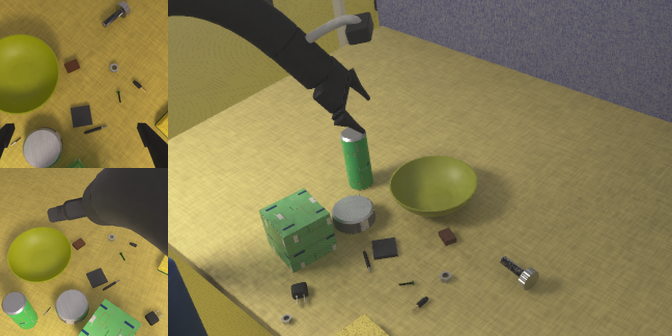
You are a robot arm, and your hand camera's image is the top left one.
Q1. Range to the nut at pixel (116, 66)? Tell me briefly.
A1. About 44.3 cm from the camera.

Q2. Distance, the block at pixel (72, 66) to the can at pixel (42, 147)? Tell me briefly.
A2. approx 19.4 cm

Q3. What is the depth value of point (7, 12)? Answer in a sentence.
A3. That's 46.1 cm.

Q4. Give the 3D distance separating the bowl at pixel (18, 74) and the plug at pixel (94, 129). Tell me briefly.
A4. Around 22.4 cm, point to point.

